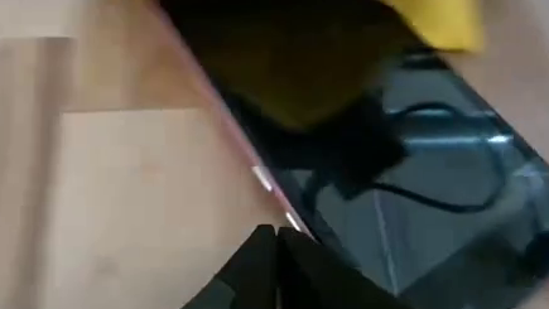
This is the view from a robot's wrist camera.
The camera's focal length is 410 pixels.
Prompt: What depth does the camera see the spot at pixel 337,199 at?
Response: 118 mm.

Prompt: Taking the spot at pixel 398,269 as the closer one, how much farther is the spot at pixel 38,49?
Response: 21 mm.

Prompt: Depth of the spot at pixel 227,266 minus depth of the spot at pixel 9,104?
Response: -45 mm.

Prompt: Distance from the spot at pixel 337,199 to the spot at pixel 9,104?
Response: 105 mm.

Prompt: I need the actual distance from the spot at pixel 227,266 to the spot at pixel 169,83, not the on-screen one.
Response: 77 mm.

